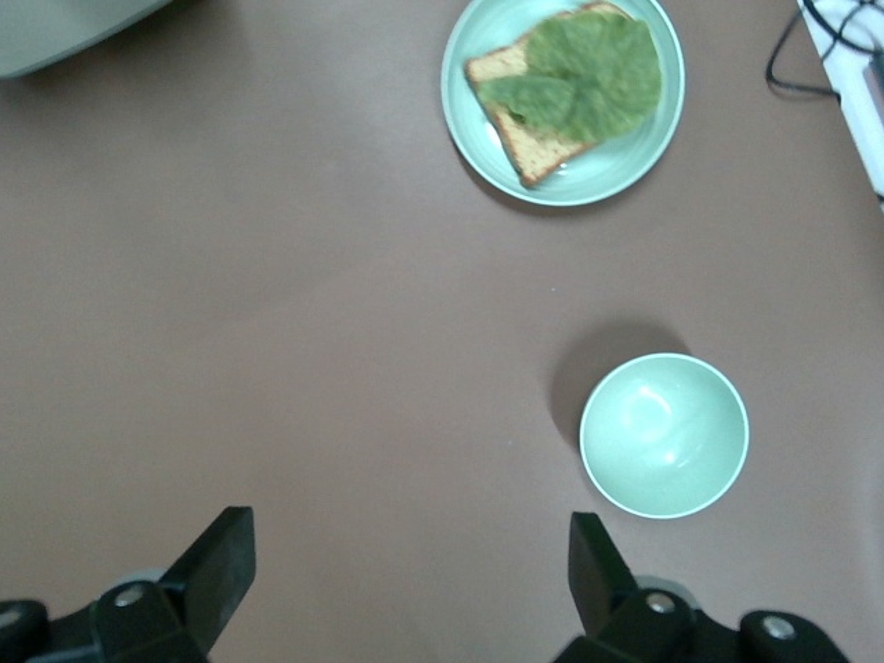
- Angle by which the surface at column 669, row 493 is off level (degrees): 60 degrees
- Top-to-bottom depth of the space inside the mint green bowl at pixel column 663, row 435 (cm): 4.6 cm
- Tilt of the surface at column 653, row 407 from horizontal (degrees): 6 degrees
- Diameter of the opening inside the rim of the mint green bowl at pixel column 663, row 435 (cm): 12.6 cm
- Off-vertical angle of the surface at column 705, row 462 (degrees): 27 degrees
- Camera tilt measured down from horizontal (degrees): 86 degrees
